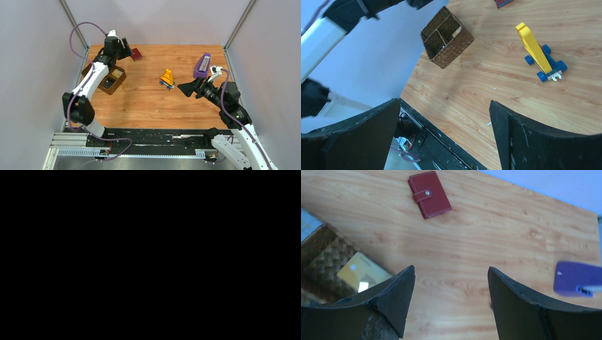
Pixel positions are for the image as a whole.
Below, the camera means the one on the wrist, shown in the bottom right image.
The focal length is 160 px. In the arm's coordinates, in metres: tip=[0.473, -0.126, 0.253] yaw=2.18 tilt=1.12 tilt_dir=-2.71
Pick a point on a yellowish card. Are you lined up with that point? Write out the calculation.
Yellowish card: at (364, 272)
Going straight down, the gripper lands at: (413, 278)
Gap right in the image: about -0.097 m
Gap up in the image: about 0.007 m
Image right, in the arm's axes = (cos(yaw), sin(yaw)) = (cos(2.18), sin(2.18)) = (-0.572, 0.820)
Image up, in the arm's axes = (-sin(yaw), cos(yaw)) = (-0.820, -0.572)
Move = gap right * image right + gap up * image up = -0.097 * (-0.572, 0.820) + 0.007 * (-0.820, -0.572) = (0.050, -0.084) m
Target = tip + move = (0.473, -0.126) + (0.050, -0.084) = (0.523, -0.210) m
Length of the move = sqrt(0.050^2 + (-0.084)^2) = 0.098 m
Lined up (within 0.02 m)? 0.098 >= 0.02, so no
